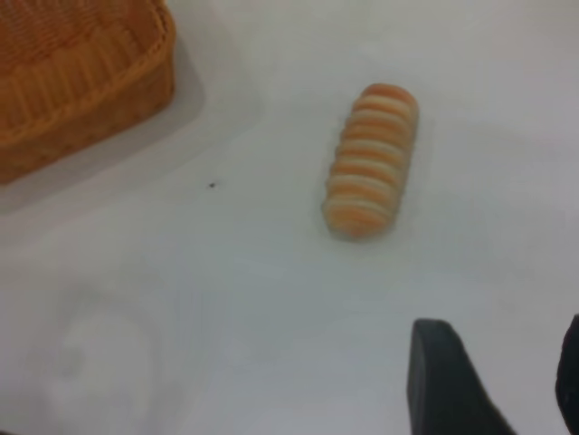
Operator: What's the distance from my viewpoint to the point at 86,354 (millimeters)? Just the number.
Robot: 459
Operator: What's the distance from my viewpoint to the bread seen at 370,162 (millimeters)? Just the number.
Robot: 453
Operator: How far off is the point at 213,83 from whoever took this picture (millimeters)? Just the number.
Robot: 565
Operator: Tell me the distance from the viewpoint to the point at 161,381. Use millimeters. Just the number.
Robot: 441
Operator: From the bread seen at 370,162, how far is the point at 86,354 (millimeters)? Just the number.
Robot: 283
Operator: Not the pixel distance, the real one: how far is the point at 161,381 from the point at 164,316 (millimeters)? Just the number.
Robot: 53
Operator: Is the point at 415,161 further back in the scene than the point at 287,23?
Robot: No.
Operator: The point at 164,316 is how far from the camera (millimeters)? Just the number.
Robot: 464
